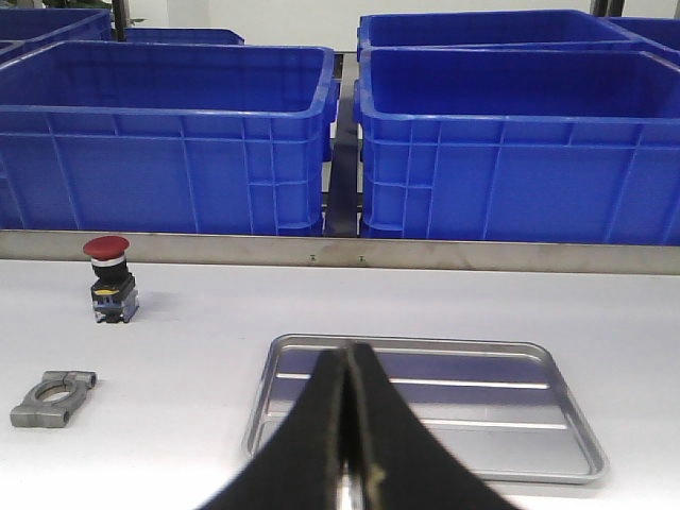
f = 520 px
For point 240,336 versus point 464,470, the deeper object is point 240,336.
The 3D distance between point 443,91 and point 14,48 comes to 60 centimeters.
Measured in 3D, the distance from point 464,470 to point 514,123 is 48 centimeters.
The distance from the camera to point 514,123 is 50 centimeters.
